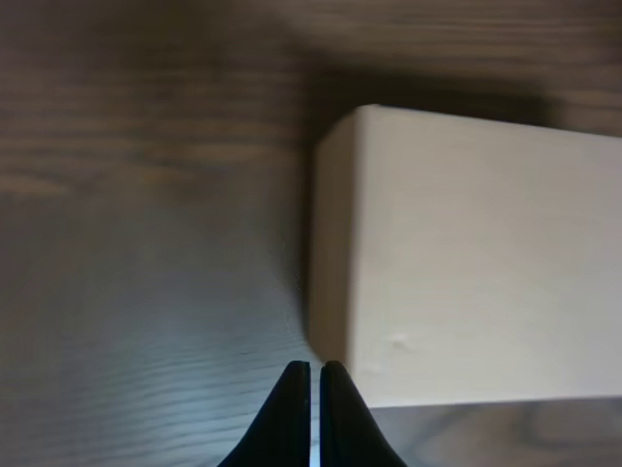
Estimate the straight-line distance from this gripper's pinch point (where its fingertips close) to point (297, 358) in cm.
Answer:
19.6

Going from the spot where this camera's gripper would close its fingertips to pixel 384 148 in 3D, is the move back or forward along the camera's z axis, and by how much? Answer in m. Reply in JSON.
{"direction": "forward", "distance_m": 0.094}

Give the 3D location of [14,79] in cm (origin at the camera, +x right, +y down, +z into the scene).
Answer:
(-17.5, -9.0, 24.6)

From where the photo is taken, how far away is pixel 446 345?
0.640ft

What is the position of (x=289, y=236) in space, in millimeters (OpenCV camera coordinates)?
(-14, 2, 282)

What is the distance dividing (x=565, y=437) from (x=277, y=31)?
378 millimetres

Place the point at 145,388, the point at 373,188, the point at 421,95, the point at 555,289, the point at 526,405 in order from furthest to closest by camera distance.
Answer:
the point at 526,405, the point at 421,95, the point at 145,388, the point at 555,289, the point at 373,188

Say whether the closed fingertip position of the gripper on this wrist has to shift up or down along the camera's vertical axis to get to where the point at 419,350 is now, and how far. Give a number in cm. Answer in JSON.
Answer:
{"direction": "down", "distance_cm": 2.0}

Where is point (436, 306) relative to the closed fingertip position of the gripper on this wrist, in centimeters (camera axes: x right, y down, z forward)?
(5.8, 0.0, 9.9)

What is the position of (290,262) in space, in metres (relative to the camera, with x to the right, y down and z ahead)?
(-0.014, 0.020, 0.283)

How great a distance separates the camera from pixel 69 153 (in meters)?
0.25

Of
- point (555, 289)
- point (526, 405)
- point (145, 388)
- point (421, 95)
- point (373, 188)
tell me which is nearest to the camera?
point (373, 188)

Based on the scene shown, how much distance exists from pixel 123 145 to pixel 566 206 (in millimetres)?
253

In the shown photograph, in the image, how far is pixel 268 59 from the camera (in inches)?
10.99

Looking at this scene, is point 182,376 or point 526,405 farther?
point 526,405

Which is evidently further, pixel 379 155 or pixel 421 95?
pixel 421 95

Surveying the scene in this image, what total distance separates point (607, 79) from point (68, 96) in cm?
40.1

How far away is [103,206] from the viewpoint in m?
0.26

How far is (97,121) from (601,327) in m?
0.31

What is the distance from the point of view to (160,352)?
0.27m

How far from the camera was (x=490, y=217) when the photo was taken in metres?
0.20

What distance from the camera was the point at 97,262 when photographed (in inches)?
10.09

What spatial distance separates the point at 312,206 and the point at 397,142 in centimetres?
10.5

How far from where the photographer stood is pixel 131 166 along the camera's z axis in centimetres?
26.1

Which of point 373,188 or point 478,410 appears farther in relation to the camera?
point 478,410

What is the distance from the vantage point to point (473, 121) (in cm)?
20.1

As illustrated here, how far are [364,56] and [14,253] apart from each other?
0.26m
